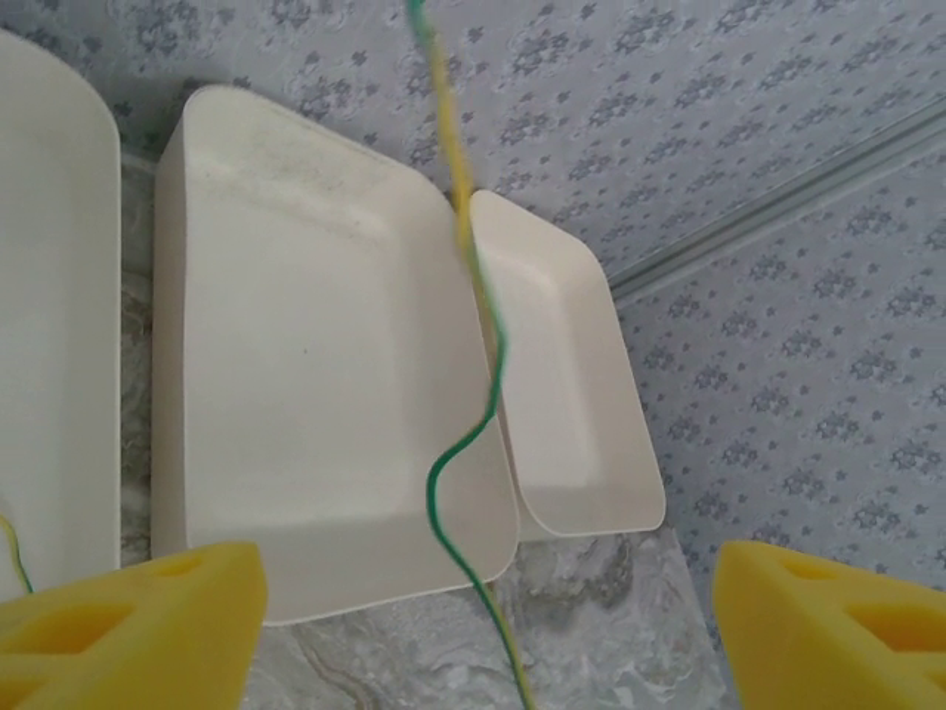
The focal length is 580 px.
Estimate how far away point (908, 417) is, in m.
0.692
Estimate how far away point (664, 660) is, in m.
0.663
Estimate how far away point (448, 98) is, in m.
0.482
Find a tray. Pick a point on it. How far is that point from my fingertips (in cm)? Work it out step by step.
Where the fingertips would meet: pixel (488, 574), depth ≈ 9.3 cm
Tray: pixel (320, 354), depth ≈ 47.1 cm
Ahead = object depth - fingertip depth = 47.1 - 9.3 = 37.8 cm
Right of the fingertips ≈ -13.1 cm
Down from the fingertips ≈ -3.6 cm
Straight-line distance = sqrt(ahead^2 + right^2 + down^2) = sqrt(37.8^2 + (-13.1)^2 + (-3.6)^2) = 40.2 cm
